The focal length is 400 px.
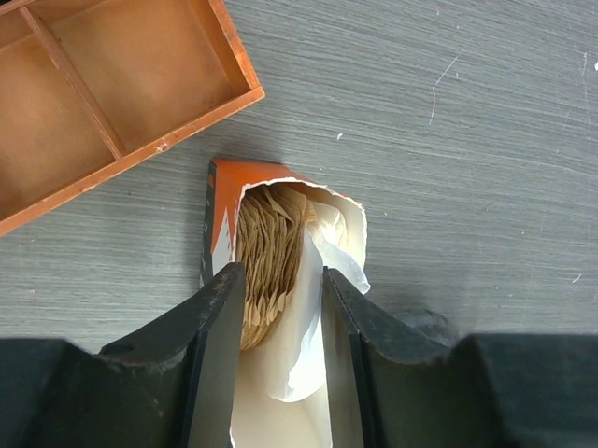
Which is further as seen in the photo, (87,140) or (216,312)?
(87,140)

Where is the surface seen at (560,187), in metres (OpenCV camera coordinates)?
(0.250, -0.035, 0.392)

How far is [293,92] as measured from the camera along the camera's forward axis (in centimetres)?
28.4

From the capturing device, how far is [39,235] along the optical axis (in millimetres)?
250

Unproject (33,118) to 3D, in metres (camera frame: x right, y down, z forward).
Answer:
(-0.156, -0.062, 0.231)

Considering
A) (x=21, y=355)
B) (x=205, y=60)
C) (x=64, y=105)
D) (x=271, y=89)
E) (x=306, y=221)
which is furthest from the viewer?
(x=271, y=89)

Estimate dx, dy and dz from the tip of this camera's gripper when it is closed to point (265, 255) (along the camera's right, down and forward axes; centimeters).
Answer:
(-0.8, -0.5, 3.1)

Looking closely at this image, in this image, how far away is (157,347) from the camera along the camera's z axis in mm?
72

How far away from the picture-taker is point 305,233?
6.81 inches

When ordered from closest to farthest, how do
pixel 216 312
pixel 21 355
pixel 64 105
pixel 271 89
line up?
pixel 21 355 < pixel 216 312 < pixel 64 105 < pixel 271 89

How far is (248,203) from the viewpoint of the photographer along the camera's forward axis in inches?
7.06

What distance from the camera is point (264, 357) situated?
0.208 metres

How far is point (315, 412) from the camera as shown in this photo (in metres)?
0.205

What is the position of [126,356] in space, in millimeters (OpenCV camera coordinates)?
(-30, 23, 68)

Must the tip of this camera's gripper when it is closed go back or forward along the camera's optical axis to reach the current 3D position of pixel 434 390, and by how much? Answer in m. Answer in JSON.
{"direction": "back", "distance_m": 0.106}

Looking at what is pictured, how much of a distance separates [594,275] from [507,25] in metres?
0.285

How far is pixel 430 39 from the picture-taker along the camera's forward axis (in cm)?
31.0

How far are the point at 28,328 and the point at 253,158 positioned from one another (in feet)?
0.622

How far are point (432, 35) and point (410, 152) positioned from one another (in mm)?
89

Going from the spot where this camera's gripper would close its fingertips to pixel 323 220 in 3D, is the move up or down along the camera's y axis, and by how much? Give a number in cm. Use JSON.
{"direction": "up", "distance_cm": 2.0}

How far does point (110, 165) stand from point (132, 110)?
0.055m

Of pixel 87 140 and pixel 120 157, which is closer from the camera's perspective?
pixel 120 157

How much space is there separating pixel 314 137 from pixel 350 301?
0.209 metres

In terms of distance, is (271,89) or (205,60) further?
(271,89)

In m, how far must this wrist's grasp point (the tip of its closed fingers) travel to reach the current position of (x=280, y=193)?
0.051

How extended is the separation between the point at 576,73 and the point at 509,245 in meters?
0.163

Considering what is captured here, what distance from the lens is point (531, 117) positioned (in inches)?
14.20
